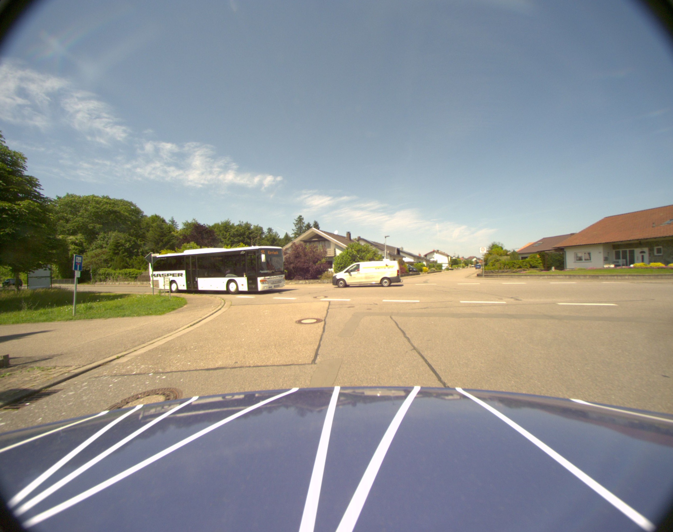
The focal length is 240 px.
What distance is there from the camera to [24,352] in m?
5.58

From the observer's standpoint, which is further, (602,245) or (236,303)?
(602,245)

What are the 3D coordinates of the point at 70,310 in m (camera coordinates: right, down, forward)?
(-12.70, 1.99, 11.23)

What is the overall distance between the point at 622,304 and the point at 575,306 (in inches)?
63.2

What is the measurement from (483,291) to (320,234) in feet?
80.4

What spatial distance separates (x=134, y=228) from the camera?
7429cm

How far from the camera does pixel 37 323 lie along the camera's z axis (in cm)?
910

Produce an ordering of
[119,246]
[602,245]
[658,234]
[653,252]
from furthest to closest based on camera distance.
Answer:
[119,246] → [602,245] → [653,252] → [658,234]

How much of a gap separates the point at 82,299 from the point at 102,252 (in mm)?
37820

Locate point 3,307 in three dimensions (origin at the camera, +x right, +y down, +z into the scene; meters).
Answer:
(-16.94, 1.95, 11.98)

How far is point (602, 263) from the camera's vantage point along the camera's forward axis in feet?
95.2

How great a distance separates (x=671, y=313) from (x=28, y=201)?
27357 millimetres

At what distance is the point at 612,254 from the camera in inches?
1140

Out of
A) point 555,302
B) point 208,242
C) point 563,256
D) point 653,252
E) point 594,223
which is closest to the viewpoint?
point 555,302

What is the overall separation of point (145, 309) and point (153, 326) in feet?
13.1

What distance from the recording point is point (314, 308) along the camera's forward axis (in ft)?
31.3

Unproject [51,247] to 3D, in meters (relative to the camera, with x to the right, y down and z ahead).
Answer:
(-17.60, -1.30, 14.54)

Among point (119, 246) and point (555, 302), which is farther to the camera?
point (119, 246)

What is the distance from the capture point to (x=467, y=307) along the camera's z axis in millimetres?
8550

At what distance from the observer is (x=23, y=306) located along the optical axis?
10386 millimetres

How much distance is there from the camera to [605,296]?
10.2 meters

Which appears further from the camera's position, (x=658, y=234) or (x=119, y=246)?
(x=119, y=246)

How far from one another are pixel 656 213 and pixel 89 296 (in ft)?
182
